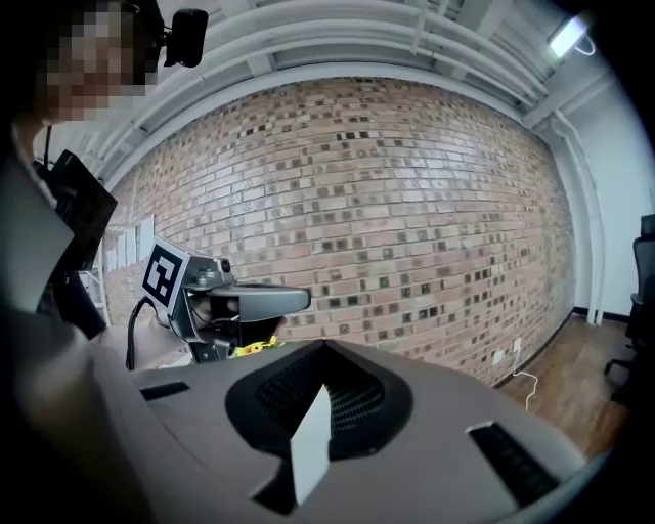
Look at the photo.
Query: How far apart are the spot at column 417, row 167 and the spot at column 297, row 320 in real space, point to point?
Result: roughly 90.4 cm
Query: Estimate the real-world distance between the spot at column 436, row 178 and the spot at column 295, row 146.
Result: ~70.6 cm
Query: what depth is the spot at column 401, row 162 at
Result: 61.9 cm from the camera.
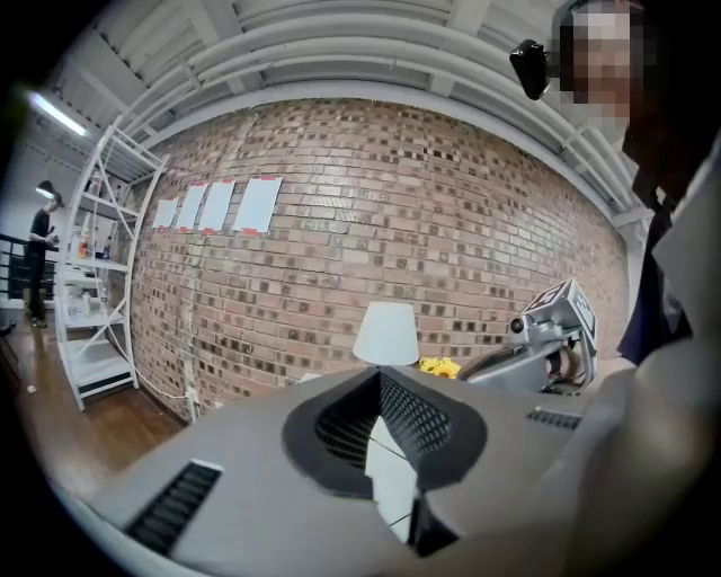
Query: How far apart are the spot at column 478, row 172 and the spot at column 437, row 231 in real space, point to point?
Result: roughly 49.2 cm
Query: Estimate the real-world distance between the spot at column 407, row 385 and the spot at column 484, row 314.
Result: ~82.8 cm
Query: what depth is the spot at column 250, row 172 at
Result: 71.0 cm from the camera.
